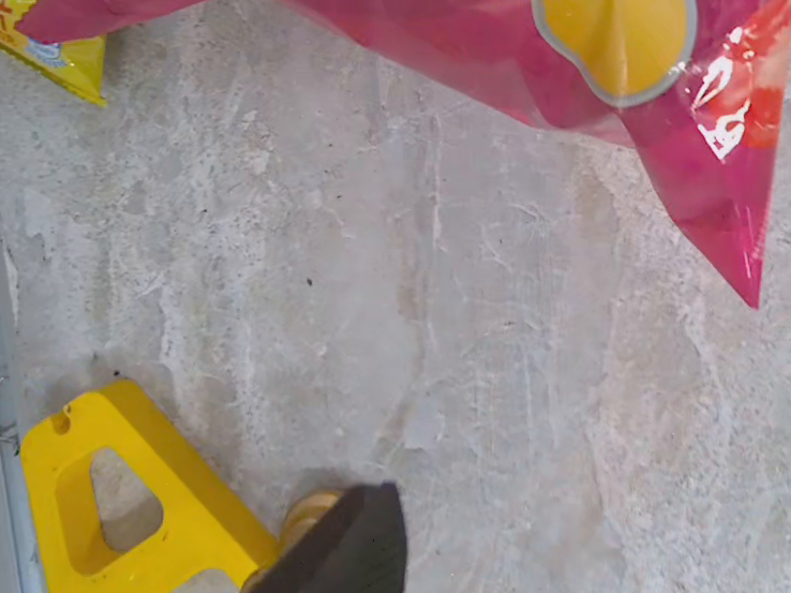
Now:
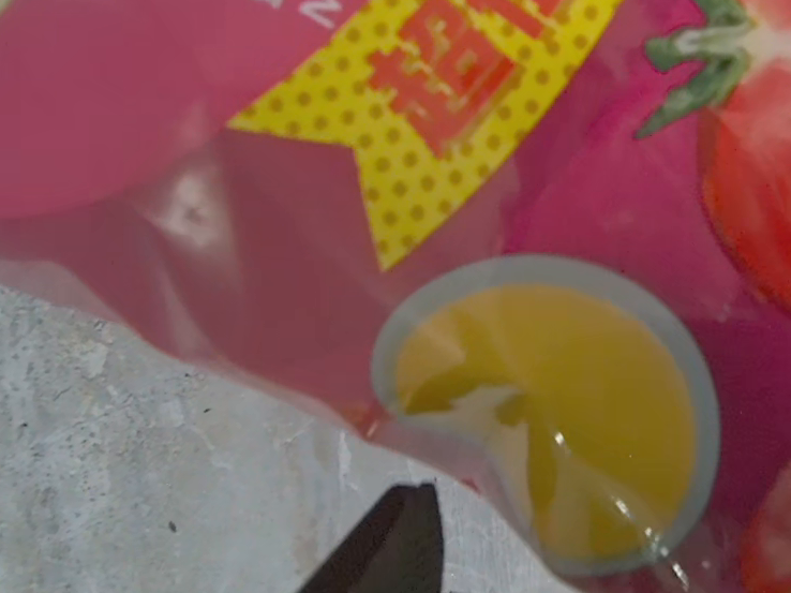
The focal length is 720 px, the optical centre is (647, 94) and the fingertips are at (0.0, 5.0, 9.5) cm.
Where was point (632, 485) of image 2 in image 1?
[657, 39]
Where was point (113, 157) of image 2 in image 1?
out of view
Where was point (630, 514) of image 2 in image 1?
[656, 56]
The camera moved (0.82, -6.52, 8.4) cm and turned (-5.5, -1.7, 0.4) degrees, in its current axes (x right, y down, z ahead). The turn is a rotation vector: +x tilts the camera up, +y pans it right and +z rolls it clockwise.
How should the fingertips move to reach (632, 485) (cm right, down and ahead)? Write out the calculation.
Same point in image 1: (657, 39)
Lens distortion: small
With the camera's turn undone = (657, 39) rotated by (5.5, 1.7, -0.4) degrees = (678, -31)
Shift in y = -31 - 485 = -516 px
Pixels from centre = -31 - 94 = -125 px
Depth = (focal length · move down - pixels from centre · move ahead) / shift = (720 · (-6.52) - (-125) · 8.4) / (-516) = (-4694.4 - (-1050)) / (-516) = -3644.4 / (-516) = 7.1 cm
Right of the camera ≈ -0.1 cm
Down from the camera ≈ 3.6 cm
Offset = (right, down, depth) - fingertips = (-0.1, 3.6, 7.1) - (0.0, 5.0, 9.5) = (-0.1, -1.4, -2.4) cm
Is that point where the fingertips would close? no
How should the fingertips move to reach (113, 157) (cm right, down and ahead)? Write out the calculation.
Same point in image 1: out of view, so can't triangulate
Depth by eye ≈ 7.5 cm
Right of the camera = (x - centre x) · depth / focal length = (113 - 647) · 7.5 / 720 = -5.6 cm
Down from the camera = (y - centre y) · depth / focal length = (157 - 94) · 7.5 / 720 = 0.7 cm
Offset = (right, down, depth) - fingertips = (-5.6, 0.7, 7.5) - (0.0, 5.0, 9.5) = (-5.6, -4.3, -2.0) cm
Is that point where the fingertips would close? no
